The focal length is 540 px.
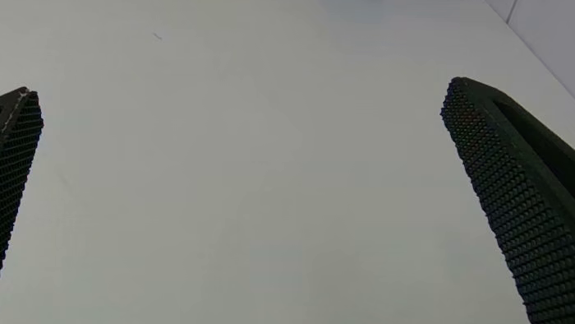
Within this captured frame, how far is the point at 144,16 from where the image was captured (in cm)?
43.3

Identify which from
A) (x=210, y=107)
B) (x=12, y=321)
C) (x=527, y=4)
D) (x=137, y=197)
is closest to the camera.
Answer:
(x=12, y=321)

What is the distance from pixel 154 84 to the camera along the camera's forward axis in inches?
14.29

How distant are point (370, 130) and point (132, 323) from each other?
0.19m

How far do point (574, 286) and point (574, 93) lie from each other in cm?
35.3

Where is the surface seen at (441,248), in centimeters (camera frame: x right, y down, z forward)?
(7.5, 4.3, 28.6)

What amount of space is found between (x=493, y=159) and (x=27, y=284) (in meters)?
0.21

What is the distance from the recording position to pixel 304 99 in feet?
1.21

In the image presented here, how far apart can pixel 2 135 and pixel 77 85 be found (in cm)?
27.8

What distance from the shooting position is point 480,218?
0.30 meters

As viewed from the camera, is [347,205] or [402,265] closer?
[402,265]

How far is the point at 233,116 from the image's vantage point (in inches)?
13.67

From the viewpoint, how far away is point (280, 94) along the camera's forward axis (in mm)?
369

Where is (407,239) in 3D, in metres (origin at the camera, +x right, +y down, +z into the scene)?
(0.059, 0.039, 0.288)

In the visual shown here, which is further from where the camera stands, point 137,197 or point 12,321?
point 137,197

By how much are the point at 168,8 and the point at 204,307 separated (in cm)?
29.1

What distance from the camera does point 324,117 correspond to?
35.5cm

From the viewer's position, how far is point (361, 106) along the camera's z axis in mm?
369

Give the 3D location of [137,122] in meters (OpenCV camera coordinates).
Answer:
(-0.096, -0.025, 0.331)

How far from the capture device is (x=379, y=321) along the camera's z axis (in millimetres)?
251

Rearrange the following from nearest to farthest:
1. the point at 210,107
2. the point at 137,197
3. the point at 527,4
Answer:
the point at 137,197, the point at 210,107, the point at 527,4

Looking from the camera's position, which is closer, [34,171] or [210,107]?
[34,171]

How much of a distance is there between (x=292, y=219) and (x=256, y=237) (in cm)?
2.4
